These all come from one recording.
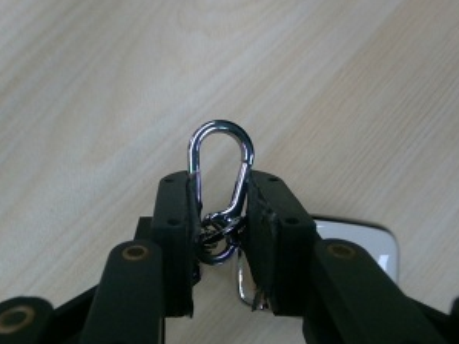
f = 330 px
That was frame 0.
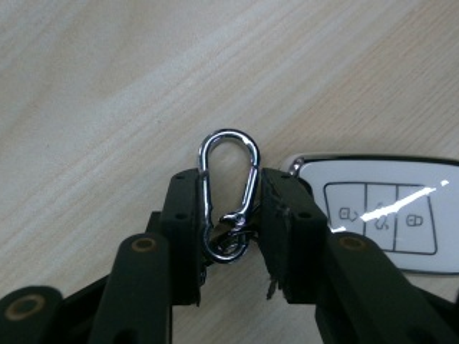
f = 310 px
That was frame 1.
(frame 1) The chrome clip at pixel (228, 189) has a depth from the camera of 0.111 m.
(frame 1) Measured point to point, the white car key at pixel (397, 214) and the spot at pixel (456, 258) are 0.026 m apart.
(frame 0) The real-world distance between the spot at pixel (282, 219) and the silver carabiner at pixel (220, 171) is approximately 0.071 m.
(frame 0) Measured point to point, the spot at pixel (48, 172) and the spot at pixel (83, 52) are 0.057 m apart.
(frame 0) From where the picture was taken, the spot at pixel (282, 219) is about 0.078 m away.
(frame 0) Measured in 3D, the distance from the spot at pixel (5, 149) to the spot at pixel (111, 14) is 0.078 m.
